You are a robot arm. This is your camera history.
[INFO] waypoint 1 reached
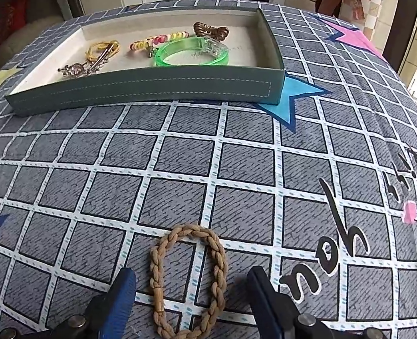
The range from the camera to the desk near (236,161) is 17cm.
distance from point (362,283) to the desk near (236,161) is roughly 11cm
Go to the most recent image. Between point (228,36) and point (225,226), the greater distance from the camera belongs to point (228,36).
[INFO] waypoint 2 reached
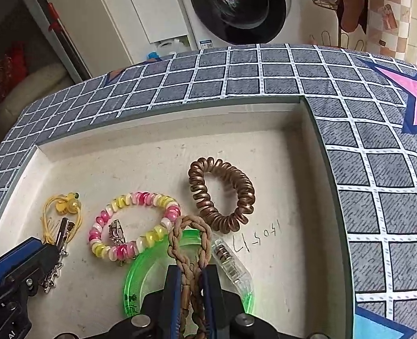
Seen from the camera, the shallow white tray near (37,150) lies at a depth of 24cm.
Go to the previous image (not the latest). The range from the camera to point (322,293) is 11cm.
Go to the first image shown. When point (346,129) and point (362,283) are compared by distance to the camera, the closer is point (362,283).
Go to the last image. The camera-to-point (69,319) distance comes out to 13cm.
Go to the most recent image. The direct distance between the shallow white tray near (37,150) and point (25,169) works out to 3cm.
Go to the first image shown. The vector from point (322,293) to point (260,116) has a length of 14cm.
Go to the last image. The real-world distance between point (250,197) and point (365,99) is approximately 19cm.
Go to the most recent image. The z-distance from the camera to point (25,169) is 22cm.
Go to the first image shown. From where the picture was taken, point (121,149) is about 18cm away.
